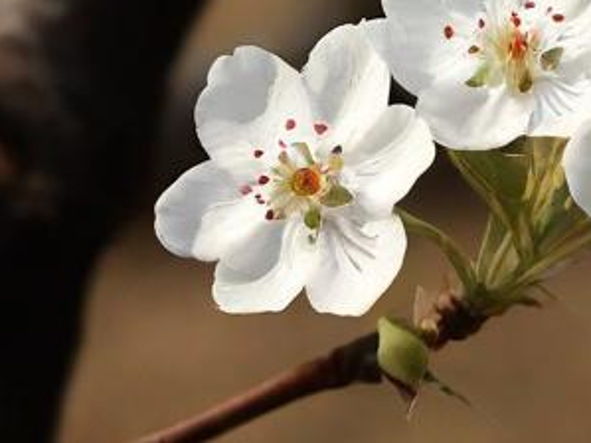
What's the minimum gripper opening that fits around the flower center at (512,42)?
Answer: 13 millimetres
